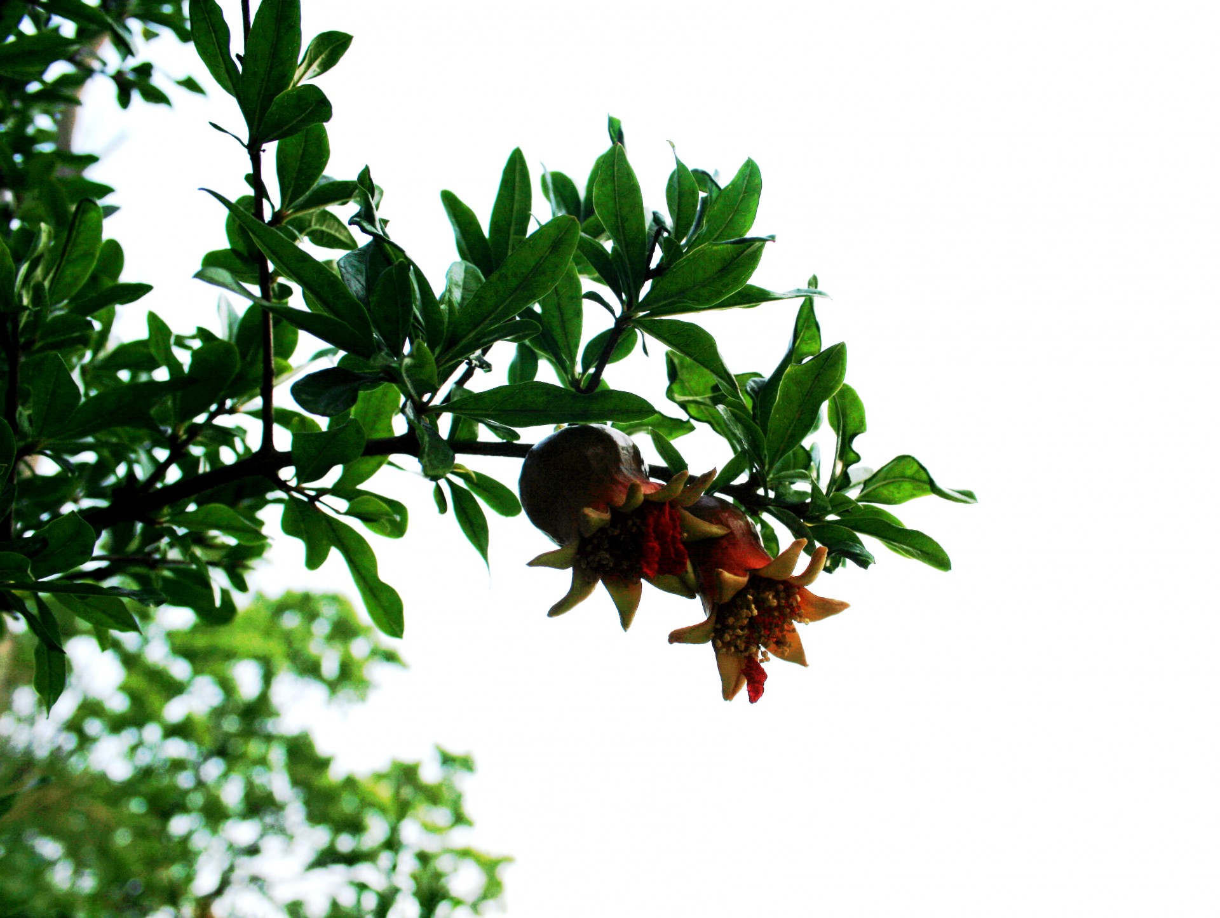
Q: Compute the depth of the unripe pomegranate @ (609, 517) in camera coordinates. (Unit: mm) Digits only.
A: 264
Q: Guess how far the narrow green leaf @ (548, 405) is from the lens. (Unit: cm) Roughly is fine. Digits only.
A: 28
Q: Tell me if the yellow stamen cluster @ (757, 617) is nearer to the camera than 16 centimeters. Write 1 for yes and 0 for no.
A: 0
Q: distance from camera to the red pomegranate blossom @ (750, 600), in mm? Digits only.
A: 274
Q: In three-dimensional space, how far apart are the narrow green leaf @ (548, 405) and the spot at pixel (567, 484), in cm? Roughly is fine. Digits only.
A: 2
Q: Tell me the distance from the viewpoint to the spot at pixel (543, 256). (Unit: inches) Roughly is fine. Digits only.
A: 11
